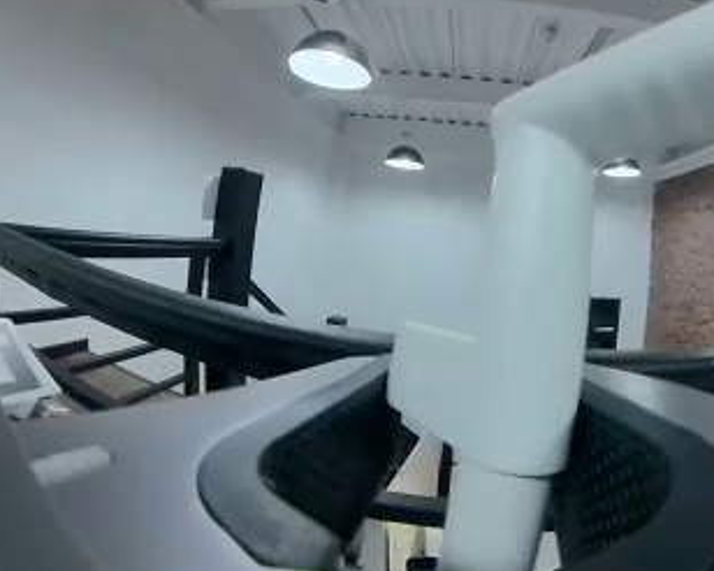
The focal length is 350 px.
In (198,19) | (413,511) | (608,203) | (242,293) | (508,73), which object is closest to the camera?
(413,511)

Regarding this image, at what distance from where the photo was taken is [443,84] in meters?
3.655

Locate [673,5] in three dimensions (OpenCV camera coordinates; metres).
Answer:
(2.089, -1.848, 1.218)

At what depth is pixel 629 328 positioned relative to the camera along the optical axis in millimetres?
4867

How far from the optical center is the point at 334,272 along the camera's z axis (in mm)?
5976

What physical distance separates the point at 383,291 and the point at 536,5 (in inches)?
183.01

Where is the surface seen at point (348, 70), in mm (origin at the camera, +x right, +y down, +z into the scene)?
(-113, -1275, 1905)

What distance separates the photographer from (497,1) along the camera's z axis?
1660 mm

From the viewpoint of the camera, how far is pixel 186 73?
8.647 ft

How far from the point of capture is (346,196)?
5.732 metres

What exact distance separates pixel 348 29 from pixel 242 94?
128.5 centimetres

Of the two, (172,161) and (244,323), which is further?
(172,161)

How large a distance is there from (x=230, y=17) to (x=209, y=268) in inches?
100.06

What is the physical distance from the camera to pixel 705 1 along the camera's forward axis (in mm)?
1101

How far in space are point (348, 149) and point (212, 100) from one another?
2.914 m

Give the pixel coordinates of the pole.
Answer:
(515,365)

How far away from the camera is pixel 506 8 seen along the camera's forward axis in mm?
1706

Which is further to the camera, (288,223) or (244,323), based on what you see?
(288,223)
